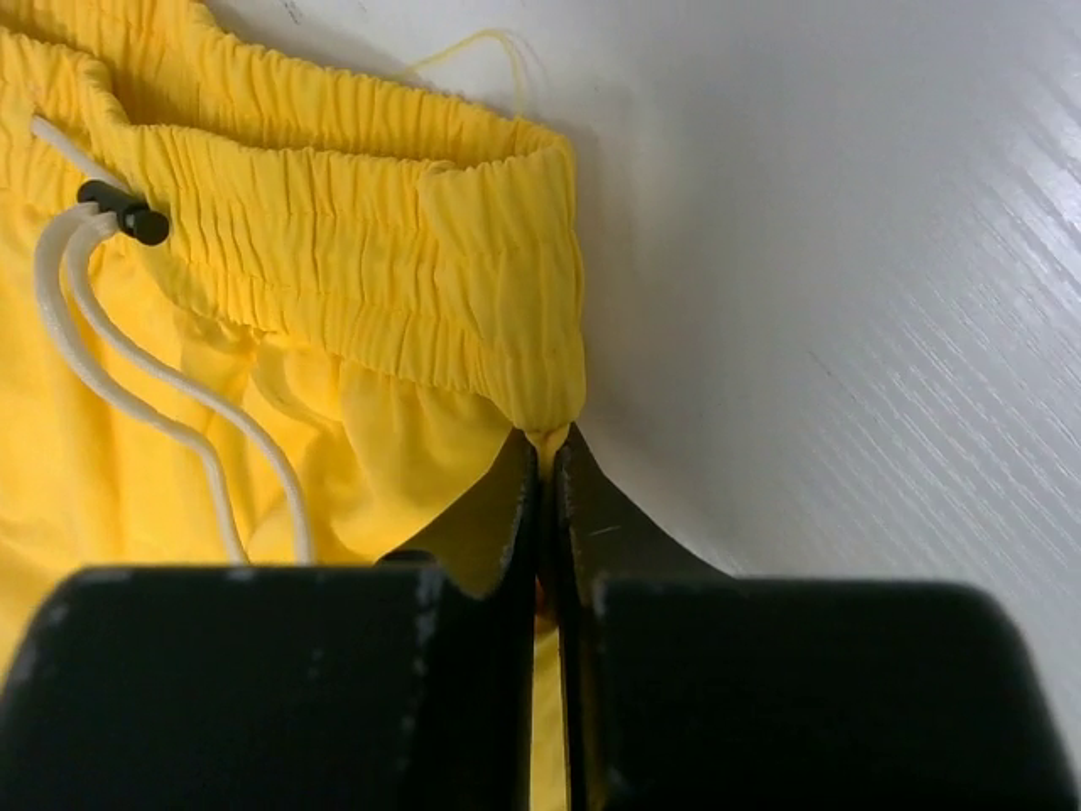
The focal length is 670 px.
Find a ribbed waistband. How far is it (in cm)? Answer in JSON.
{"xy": [377, 220], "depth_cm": 16.1}
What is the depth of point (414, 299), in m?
0.163
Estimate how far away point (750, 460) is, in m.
0.162
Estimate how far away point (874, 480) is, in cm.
15.0
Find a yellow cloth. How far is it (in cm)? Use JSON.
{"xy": [365, 274], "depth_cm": 16.6}
